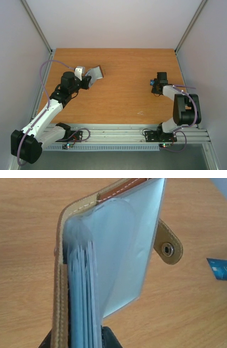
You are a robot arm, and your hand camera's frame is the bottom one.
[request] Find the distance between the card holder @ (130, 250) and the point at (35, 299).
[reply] 22.7cm
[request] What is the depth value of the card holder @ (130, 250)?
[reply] 13.3cm
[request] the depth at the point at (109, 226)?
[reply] 10.8cm
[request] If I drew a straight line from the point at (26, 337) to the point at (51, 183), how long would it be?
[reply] 30.3cm
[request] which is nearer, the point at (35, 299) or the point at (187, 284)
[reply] the point at (35, 299)
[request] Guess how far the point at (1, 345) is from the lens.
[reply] 27.1cm
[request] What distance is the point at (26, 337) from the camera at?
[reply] 29.0cm
